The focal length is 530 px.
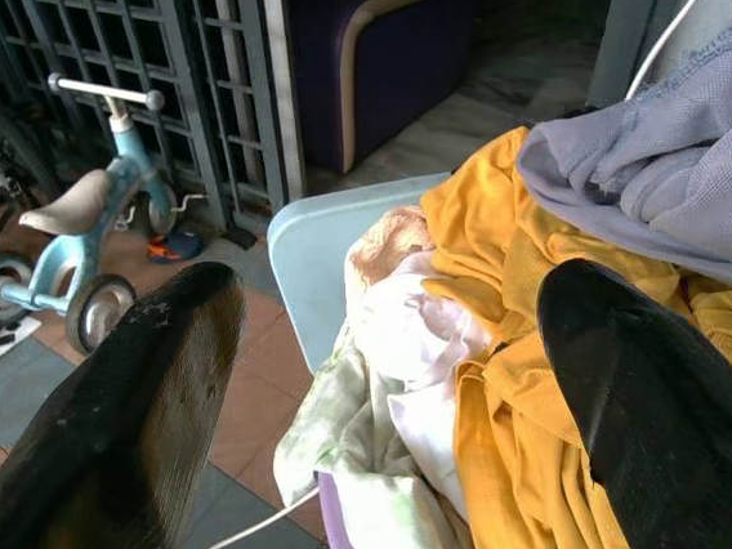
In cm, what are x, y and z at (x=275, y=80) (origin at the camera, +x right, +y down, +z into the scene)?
(-20.6, -44.2, 117.3)

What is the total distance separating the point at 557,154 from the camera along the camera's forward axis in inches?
10.75

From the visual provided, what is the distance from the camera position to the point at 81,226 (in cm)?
106.3

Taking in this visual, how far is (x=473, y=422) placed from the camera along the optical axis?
0.848 feet

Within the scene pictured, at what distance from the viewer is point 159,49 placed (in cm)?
114.1

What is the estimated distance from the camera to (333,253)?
418 millimetres

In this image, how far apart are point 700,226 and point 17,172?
1.44 m

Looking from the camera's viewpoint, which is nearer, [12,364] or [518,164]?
[518,164]

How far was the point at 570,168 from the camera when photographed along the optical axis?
0.27 metres

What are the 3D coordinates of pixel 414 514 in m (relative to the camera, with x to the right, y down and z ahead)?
(0.022, 0.108, 0.237)

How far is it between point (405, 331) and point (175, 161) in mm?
1183

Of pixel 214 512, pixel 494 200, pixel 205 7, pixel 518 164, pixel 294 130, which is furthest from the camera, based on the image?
pixel 294 130

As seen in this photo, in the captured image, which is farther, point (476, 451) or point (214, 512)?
point (214, 512)

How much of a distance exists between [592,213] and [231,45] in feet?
3.31

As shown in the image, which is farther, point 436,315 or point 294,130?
point 294,130

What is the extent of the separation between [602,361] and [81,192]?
1.20 meters

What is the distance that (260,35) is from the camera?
3.291 ft

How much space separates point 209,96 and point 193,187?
0.27m

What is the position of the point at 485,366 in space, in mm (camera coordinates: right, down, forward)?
(55, 42, 241)

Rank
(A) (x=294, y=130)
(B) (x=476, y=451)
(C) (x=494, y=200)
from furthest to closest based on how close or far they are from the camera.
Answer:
(A) (x=294, y=130) → (C) (x=494, y=200) → (B) (x=476, y=451)

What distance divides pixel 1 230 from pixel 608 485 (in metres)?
1.49

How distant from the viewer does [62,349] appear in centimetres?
110.1

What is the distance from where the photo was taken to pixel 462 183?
377 millimetres
